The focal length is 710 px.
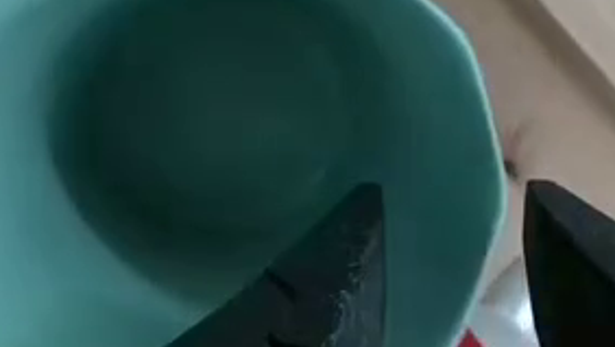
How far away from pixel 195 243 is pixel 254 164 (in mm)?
23

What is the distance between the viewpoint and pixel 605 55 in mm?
166

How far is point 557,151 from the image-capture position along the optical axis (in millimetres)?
218

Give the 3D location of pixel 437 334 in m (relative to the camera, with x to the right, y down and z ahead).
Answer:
(0.023, 0.028, 0.125)

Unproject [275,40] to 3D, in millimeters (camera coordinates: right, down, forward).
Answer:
(-7, -31, 163)

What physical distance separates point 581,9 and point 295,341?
0.13 metres

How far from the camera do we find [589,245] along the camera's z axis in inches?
3.13

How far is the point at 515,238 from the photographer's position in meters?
0.22

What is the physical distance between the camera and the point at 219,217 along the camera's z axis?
0.18m

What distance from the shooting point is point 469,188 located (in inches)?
4.89

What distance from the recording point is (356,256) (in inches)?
3.12

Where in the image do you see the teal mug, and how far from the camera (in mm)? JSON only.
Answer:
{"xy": [197, 153], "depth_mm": 174}

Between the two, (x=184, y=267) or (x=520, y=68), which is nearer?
(x=184, y=267)

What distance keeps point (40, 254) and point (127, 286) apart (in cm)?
2.1

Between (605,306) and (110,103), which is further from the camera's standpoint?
(110,103)

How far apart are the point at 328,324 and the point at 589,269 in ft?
0.10

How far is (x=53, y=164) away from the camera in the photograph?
0.15 metres

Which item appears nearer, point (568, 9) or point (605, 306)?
point (605, 306)
